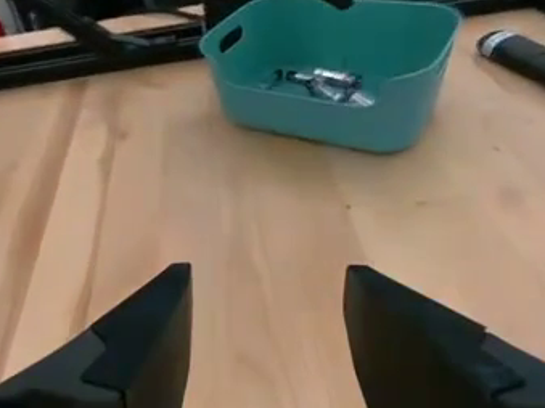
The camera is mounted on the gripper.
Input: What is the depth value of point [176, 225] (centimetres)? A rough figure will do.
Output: around 39 cm
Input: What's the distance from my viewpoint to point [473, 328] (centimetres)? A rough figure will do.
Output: around 8 cm
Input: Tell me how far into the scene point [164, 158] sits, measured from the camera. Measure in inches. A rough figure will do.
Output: around 18 in
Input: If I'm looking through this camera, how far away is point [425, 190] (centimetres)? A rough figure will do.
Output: around 40 cm
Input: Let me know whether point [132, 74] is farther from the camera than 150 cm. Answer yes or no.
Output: no
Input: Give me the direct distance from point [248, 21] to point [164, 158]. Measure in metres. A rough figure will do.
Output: around 0.17 m
